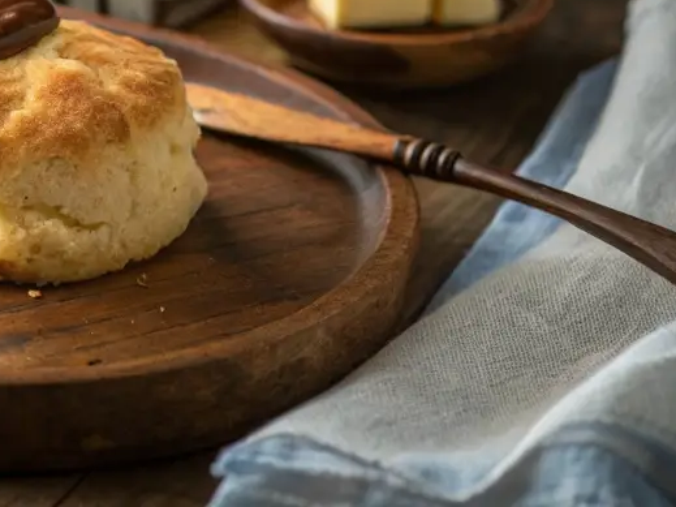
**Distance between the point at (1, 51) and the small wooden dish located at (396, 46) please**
16.5 centimeters

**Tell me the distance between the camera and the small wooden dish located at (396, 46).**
91.7 centimeters

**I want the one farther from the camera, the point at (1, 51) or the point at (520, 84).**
The point at (520, 84)

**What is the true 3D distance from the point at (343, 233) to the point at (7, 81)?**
10.8 centimeters

